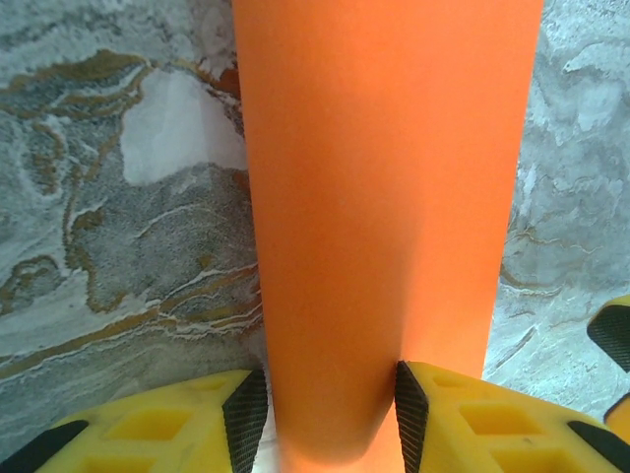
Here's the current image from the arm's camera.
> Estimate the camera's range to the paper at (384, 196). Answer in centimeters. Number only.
7.4
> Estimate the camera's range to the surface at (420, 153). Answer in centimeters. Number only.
7.7
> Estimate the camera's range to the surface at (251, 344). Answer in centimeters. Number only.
8.7
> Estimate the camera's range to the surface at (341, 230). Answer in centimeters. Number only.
7.1
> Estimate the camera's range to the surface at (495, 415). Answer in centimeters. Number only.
6.8
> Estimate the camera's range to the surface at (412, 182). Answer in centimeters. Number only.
7.9
